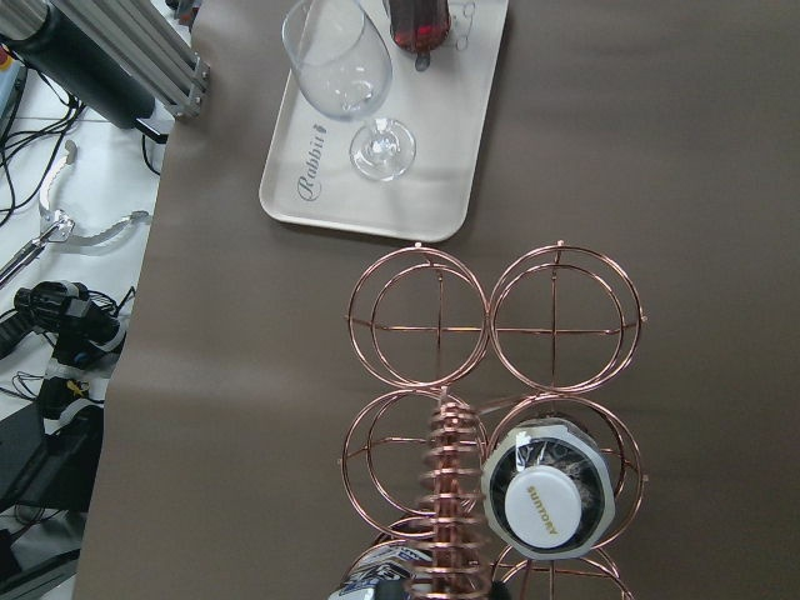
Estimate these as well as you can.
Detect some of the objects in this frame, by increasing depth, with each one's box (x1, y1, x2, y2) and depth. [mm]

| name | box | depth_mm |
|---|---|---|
| copper wire rack | [340, 241, 646, 600] | 531 |
| white tray | [259, 0, 508, 242] | 591 |

